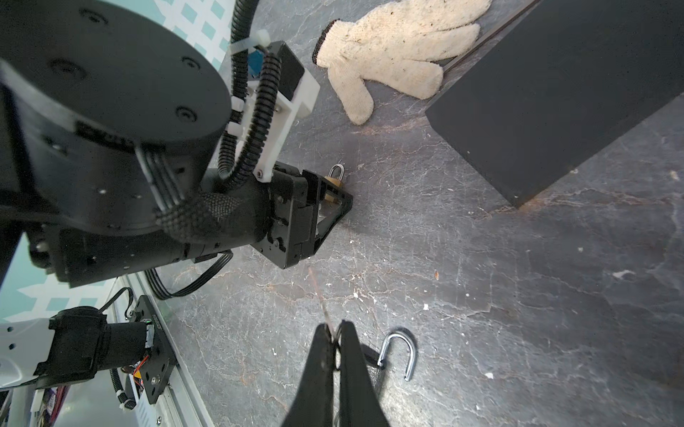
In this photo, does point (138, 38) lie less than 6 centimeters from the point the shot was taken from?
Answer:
no
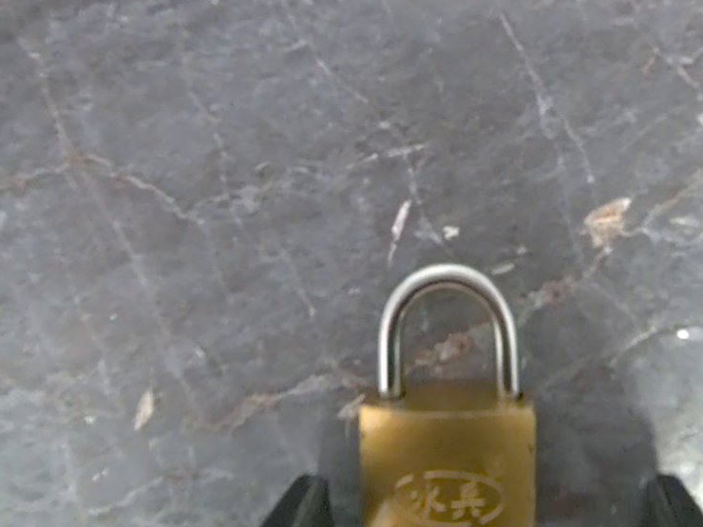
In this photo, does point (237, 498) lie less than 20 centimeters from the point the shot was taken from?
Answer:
yes
